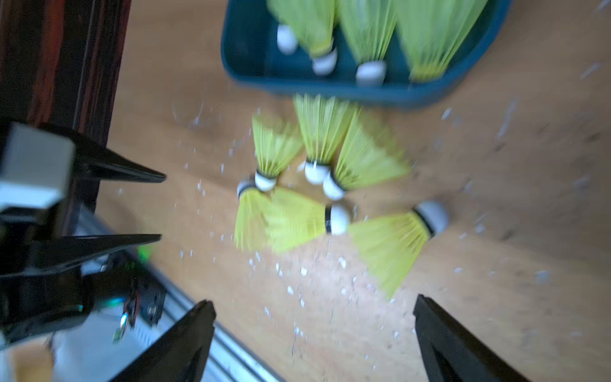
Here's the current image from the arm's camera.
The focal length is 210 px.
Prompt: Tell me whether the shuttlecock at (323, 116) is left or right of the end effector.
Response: Right for the shuttlecock at (323, 116).

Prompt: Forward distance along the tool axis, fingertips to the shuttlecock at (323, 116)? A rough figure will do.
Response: Approx. 5in.

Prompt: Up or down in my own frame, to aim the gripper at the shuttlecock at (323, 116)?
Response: Shift up.

